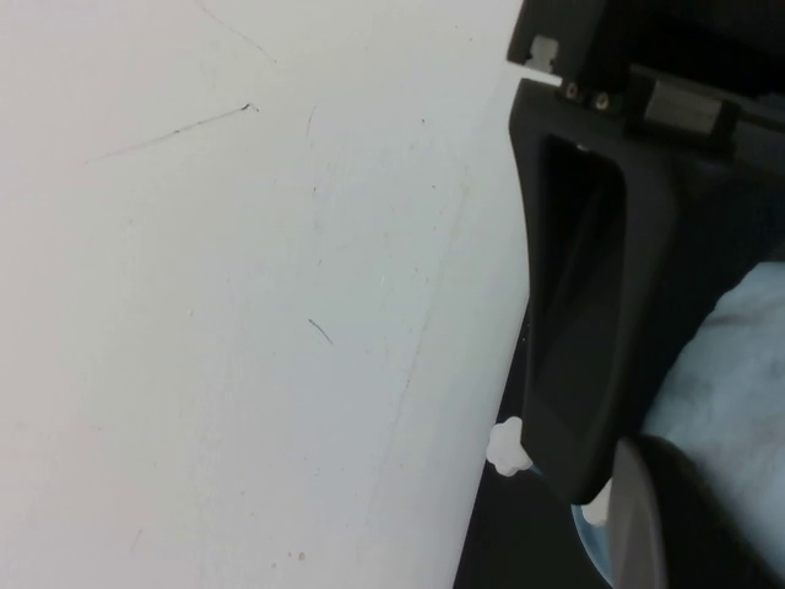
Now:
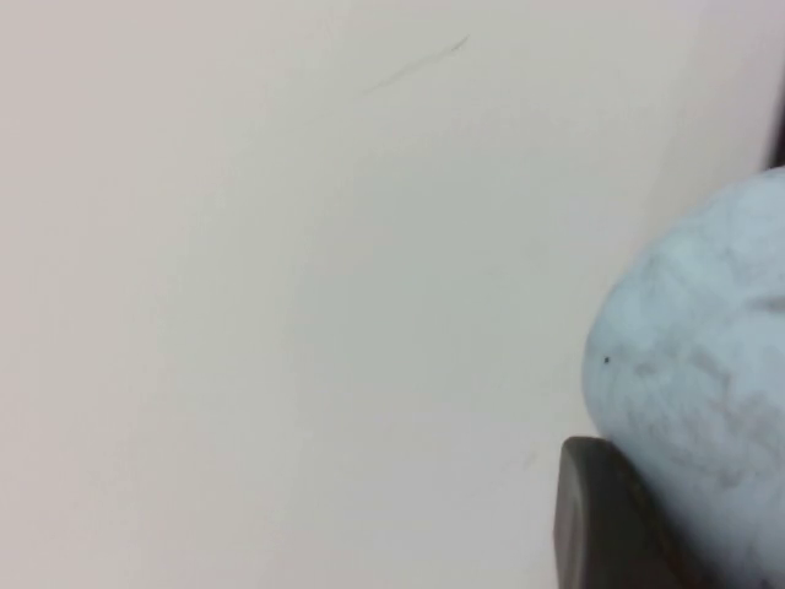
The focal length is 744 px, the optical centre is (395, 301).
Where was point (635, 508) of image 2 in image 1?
on the gripper
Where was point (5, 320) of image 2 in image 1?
out of view
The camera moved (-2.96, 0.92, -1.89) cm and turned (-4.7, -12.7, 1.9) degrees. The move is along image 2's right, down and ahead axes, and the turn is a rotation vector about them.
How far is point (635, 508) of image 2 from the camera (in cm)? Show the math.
Match in image 1: it moves with the camera, so can't triangulate
Estimated depth ≈ 8.9 cm
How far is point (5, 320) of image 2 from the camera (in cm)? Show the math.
Match in image 1: out of view, so can't triangulate
Estimated depth ≈ 26.0 cm
